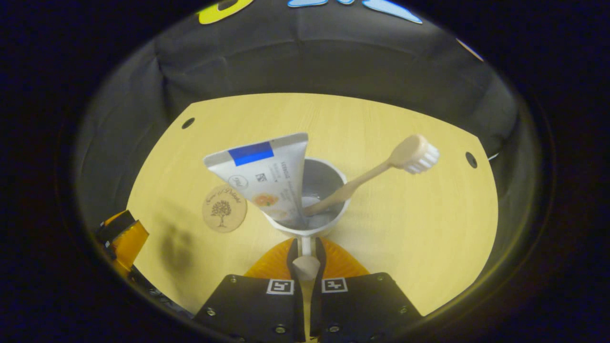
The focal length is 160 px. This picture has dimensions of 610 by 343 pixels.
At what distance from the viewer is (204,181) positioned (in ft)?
0.942

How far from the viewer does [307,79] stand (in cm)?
35.8

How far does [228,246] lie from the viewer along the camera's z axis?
0.716 feet

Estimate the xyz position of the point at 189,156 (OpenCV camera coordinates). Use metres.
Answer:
(-0.298, -0.090, 0.341)

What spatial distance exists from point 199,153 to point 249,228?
27.1 centimetres

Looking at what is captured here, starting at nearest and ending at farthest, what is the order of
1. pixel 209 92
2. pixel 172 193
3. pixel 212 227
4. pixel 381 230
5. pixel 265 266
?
pixel 265 266 → pixel 381 230 → pixel 212 227 → pixel 172 193 → pixel 209 92

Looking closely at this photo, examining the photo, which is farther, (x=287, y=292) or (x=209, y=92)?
(x=209, y=92)

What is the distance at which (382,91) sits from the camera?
31.7cm

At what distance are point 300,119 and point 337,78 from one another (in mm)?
184

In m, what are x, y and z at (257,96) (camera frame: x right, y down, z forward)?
(-0.145, -0.344, 0.440)

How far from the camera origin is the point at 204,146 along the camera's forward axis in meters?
0.347

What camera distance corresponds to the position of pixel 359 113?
1.113 feet

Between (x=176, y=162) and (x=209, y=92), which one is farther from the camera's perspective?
(x=209, y=92)

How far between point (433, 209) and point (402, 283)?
0.480 feet

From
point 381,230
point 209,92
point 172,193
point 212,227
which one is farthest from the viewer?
point 209,92

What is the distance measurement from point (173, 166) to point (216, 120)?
0.210 meters

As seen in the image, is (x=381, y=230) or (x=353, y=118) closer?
(x=381, y=230)

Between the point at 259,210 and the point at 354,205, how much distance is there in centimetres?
14.8

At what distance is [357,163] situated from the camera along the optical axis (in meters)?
0.263

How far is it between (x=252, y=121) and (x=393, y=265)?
1.493ft

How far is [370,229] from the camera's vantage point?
0.203 metres

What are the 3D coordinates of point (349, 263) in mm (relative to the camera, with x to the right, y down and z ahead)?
(34, 61, 93)

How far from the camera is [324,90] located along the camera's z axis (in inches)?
14.98
